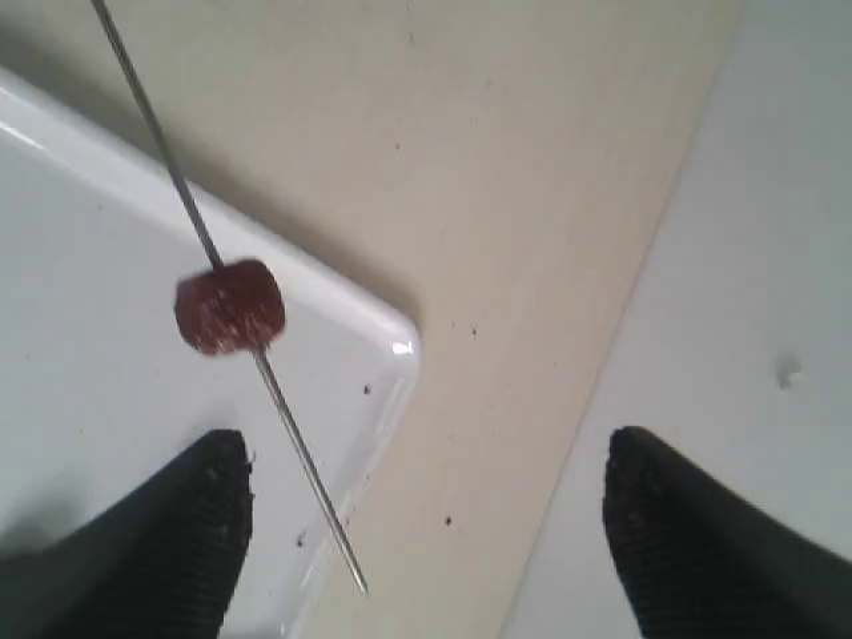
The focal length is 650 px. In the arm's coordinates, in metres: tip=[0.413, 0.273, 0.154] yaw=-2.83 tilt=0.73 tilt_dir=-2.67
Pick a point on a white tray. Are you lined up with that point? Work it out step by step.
White tray: pixel (104, 392)
Going straight down, the gripper lands at: (109, 288)
Offset right in the image ≈ -0.006 m
Offset up in the image ≈ -0.039 m
Image right, in the arm's axes = (cos(yaw), sin(yaw)) = (cos(-2.83), sin(-2.83)) = (-0.952, -0.307)
Image up, in the arm's axes = (-sin(yaw), cos(yaw)) = (0.307, -0.952)
Move = offset right × image right + offset up × image up = -0.006 × (-0.952, -0.307) + (-0.039) × (0.307, -0.952) = (-0.006, 0.039) m
New position = tip + move = (0.413, 0.273) + (-0.006, 0.039) = (0.407, 0.312) m
Distance to move = √((-0.006)² + 0.039²) = 0.039 m
Lined up (within 0.02 m)? 0.039 ≥ 0.02, so no
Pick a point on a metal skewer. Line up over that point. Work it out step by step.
Metal skewer: pixel (179, 180)
Going straight down, the gripper lands at: (109, 288)
Offset right in the image ≈ 0.026 m
Offset up in the image ≈ 0.040 m
Image right, in the arm's axes = (cos(yaw), sin(yaw)) = (cos(-2.83), sin(-2.83)) = (-0.952, -0.307)
Image up, in the arm's axes = (-sin(yaw), cos(yaw)) = (0.307, -0.952)
Move = offset right × image right + offset up × image up = 0.026 × (-0.952, -0.307) + 0.040 × (0.307, -0.952) = (-0.012, -0.046) m
New position = tip + move = (0.413, 0.273) + (-0.012, -0.046) = (0.401, 0.227) m
Distance to move = √((-0.012)² + (-0.046)²) = 0.048 m
Lined up before the move (within 0.02 m)? 0.048 ≥ 0.02, so no
